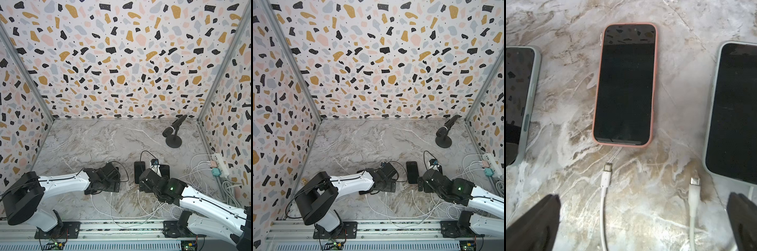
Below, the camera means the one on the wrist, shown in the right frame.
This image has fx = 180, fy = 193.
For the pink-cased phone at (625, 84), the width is 74 millimetres.
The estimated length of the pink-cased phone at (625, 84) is 149 millimetres.
